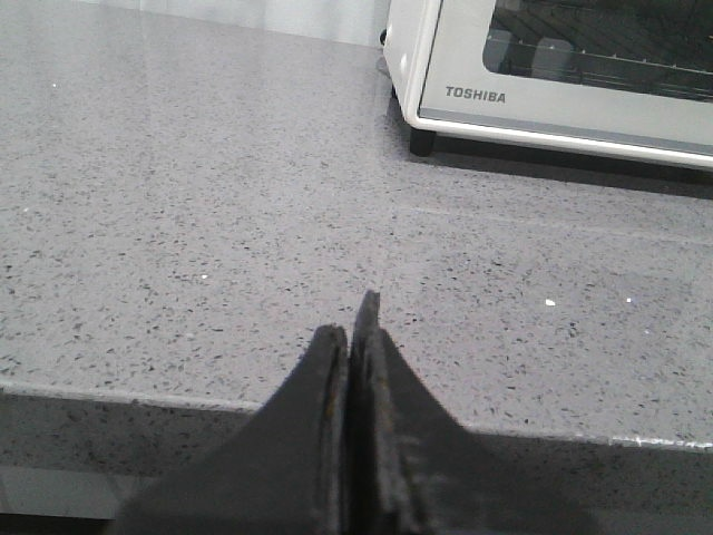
(1) So which is further, pixel (686, 311) or pixel (137, 444)? Answer in a sentence.
Solution: That would be pixel (686, 311).
(2) So which is further, pixel (360, 212) or pixel (382, 269)? Answer in a sentence.
Solution: That would be pixel (360, 212).
(3) So which is further, pixel (310, 410) or pixel (663, 116)? Answer in a sentence.
Solution: That would be pixel (663, 116).
(4) How far is pixel (469, 35) from where the picture was taken? Tell me briefly.
Solution: Estimated at 351 millimeters.
(5) Tell me the distance between pixel (137, 444) and pixel (310, 410). Tell me briefly.
Solution: Looks like 127 millimeters.
